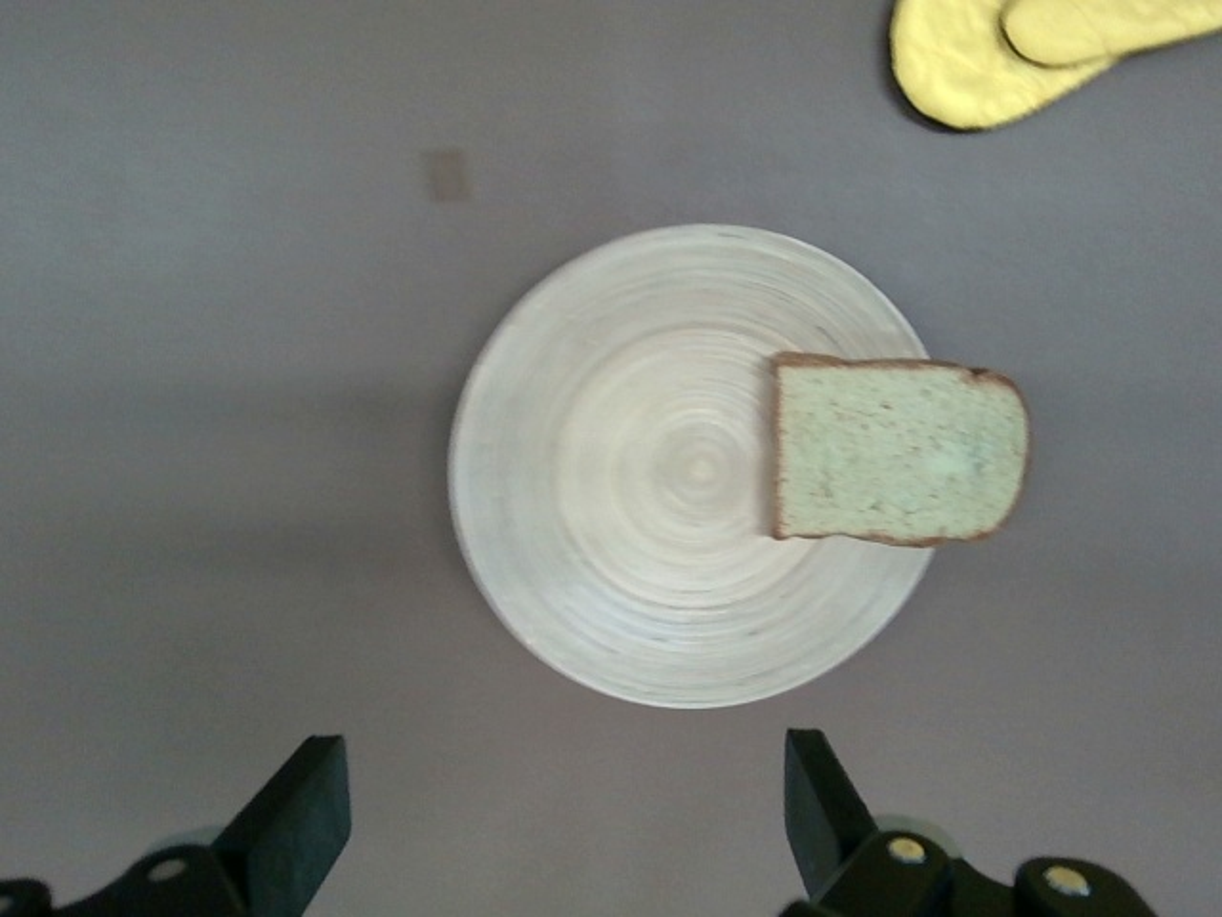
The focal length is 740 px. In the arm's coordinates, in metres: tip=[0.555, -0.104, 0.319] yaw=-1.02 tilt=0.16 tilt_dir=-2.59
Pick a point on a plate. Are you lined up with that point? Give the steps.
Plate: pixel (613, 438)
Where the gripper would land: (599, 444)
Offset right in the picture ≈ 0.009 m
Offset up in the picture ≈ 0.004 m
Picture right, in the arm's axes = (cos(yaw), sin(yaw)) = (cos(-1.02), sin(-1.02)) = (0.523, -0.852)
Picture up, in the arm's axes = (-sin(yaw), cos(yaw)) = (0.852, 0.523)
Move = offset right * picture right + offset up * picture up = 0.009 * (0.523, -0.852) + 0.004 * (0.852, 0.523) = (0.008, -0.006) m
Goal = tip + move = (0.555, -0.104) + (0.008, -0.006) = (0.563, -0.110) m
Distance to move = sqrt(0.008^2 + (-0.006)^2) = 0.010 m
Lined up (within 0.02 m)? 0.010 < 0.02, so yes
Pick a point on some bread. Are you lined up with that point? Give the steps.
Bread: pixel (898, 449)
Where the gripper would land: (599, 444)
Offset right in the picture ≈ 0.174 m
Offset up in the picture ≈ 0.002 m
Picture right, in the arm's axes = (cos(yaw), sin(yaw)) = (cos(-1.02), sin(-1.02)) = (0.523, -0.852)
Picture up, in the arm's axes = (-sin(yaw), cos(yaw)) = (0.852, 0.523)
Move = offset right * picture right + offset up * picture up = 0.174 * (0.523, -0.852) + 0.002 * (0.852, 0.523) = (0.093, -0.147) m
Goal = tip + move = (0.555, -0.104) + (0.093, -0.147) = (0.648, -0.251) m
Distance to move = sqrt(0.093^2 + (-0.147)^2) = 0.174 m
Lined up (within 0.02 m)? 0.174 >= 0.02, so no
